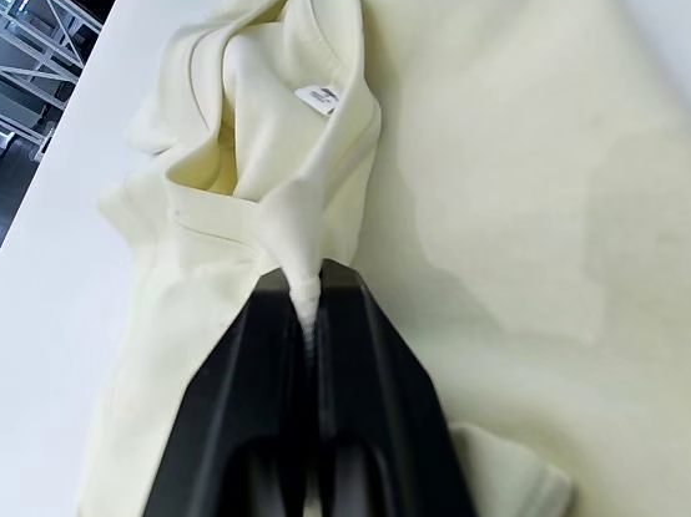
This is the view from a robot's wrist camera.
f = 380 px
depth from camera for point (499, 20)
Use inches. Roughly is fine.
Around 5 in

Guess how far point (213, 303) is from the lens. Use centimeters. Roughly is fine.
Around 13 cm

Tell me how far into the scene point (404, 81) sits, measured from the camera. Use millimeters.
Around 137 mm

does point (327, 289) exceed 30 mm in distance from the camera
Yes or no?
Yes

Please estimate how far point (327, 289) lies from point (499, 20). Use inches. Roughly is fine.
Around 4 in

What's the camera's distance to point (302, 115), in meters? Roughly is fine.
Around 0.13 m

